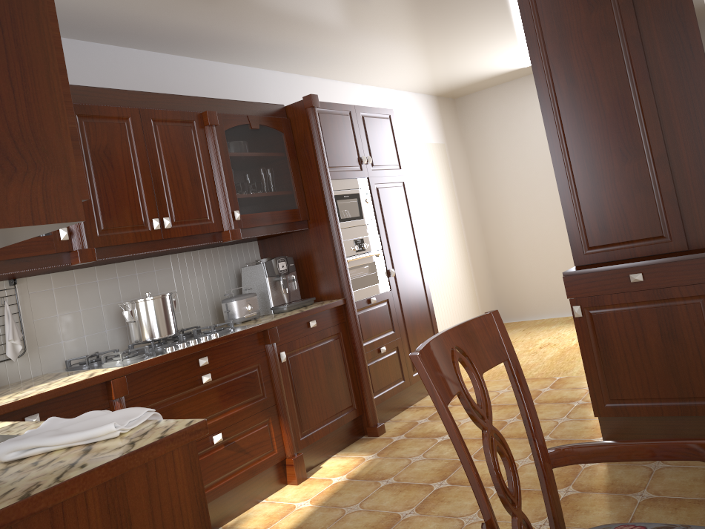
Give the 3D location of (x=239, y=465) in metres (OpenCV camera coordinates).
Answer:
(-0.52, 0.92, 3.11)

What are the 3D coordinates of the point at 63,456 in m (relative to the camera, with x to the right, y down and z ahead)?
(-0.57, 0.38, 1.33)

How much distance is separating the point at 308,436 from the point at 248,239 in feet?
3.64

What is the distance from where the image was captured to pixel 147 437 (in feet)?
4.42

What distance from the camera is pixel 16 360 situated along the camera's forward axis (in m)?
2.93

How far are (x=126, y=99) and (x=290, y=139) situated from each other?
112cm

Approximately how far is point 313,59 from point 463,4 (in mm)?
1128

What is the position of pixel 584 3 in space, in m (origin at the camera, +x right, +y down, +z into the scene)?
(1.07, -1.20, 2.93)

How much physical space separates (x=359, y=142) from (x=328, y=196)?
2.12 ft

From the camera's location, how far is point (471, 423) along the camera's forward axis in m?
3.76

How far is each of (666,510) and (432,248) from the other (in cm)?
389

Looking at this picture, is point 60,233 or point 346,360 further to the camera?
point 346,360

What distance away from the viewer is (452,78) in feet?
19.5

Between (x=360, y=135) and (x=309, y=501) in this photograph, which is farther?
(x=360, y=135)

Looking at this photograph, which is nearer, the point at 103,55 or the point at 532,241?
the point at 103,55

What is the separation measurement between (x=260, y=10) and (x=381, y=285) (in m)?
1.85

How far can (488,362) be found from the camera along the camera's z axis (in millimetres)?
1155

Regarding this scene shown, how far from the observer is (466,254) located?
6.62 meters

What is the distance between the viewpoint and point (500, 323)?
122 centimetres

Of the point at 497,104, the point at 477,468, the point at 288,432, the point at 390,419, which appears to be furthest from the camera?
the point at 497,104

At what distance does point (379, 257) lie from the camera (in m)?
4.31

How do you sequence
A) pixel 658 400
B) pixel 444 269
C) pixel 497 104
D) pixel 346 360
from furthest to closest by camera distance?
pixel 497 104 → pixel 444 269 → pixel 346 360 → pixel 658 400

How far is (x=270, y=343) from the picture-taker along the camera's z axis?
10.9 feet
